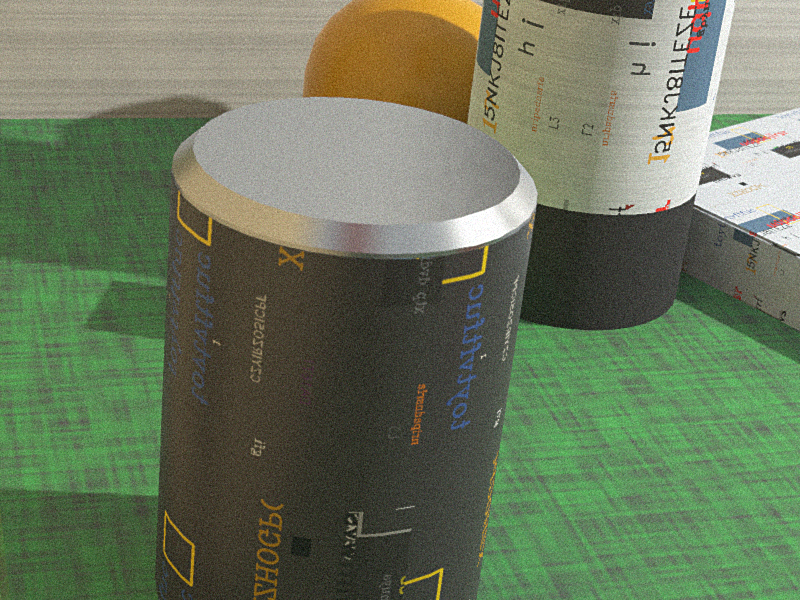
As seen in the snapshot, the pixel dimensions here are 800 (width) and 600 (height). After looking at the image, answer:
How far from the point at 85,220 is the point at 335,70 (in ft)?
0.323

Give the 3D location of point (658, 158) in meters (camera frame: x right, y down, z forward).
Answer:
(0.078, -0.043, 0.485)

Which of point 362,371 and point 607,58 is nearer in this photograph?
point 362,371

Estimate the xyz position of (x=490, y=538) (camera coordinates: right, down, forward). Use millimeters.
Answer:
(23, 59, 402)

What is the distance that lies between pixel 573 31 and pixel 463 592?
18.5 cm

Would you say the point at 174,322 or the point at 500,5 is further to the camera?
the point at 500,5

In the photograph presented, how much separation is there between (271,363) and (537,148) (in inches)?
7.78

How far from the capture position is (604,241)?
494 mm

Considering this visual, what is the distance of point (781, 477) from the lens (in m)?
0.442

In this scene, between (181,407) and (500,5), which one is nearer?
(181,407)

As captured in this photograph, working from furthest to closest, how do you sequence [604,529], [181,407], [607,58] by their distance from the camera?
1. [607,58]
2. [604,529]
3. [181,407]

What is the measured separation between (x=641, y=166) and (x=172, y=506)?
0.204 meters

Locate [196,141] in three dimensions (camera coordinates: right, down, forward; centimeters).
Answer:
(-4.1, -3.2, 32.3)

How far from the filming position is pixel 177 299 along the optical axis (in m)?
0.322

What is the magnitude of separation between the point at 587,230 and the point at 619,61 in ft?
0.177

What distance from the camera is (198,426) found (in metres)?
0.325

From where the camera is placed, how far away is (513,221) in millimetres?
312

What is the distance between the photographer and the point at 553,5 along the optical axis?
46.5 cm

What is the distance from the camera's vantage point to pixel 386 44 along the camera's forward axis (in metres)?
0.543

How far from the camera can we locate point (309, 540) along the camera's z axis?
324 millimetres

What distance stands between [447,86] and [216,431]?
0.247 m

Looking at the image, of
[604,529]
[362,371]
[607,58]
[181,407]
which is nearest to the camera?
[362,371]

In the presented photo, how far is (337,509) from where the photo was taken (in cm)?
32.0
